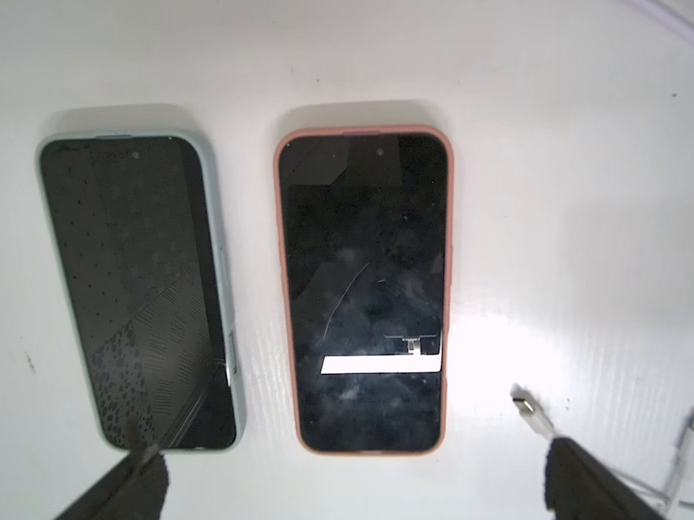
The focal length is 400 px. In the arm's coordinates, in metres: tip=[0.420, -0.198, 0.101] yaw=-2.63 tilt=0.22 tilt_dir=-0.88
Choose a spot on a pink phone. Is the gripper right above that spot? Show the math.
Pink phone: pixel (364, 291)
Spot straight below the gripper: (366, 314)
Offset right in the image: about -0.001 m
Offset up in the image: about 0.010 m
Image right, in the arm's axes = (cos(yaw), sin(yaw)) = (cos(-2.63), sin(-2.63)) = (-0.872, -0.490)
Image up, in the arm's axes = (-sin(yaw), cos(yaw)) = (0.490, -0.872)
Move = offset right * image right + offset up * image up = -0.001 * (-0.872, -0.490) + 0.010 * (0.490, -0.872) = (0.006, -0.008) m
Target = tip + move = (0.420, -0.198) + (0.006, -0.008) = (0.426, -0.206) m
Distance to move = sqrt(0.006^2 + (-0.008)^2) = 0.010 m
Lined up (within 0.02 m)? 0.010 < 0.02, so yes
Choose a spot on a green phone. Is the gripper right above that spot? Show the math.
Green phone: pixel (137, 291)
Spot straight below the gripper: (366, 314)
Offset right in the image: about -0.104 m
Offset up in the image: about 0.008 m
Image right, in the arm's axes = (cos(yaw), sin(yaw)) = (cos(-2.63), sin(-2.63)) = (-0.872, -0.490)
Image up, in the arm's axes = (-sin(yaw), cos(yaw)) = (0.490, -0.872)
Move = offset right * image right + offset up * image up = -0.104 * (-0.872, -0.490) + 0.008 * (0.490, -0.872) = (0.095, 0.044) m
Target = tip + move = (0.420, -0.198) + (0.095, 0.044) = (0.515, -0.154) m
Distance to move = sqrt(0.095^2 + 0.044^2) = 0.105 m
Lined up (within 0.02 m)? 0.105 >= 0.02, so no
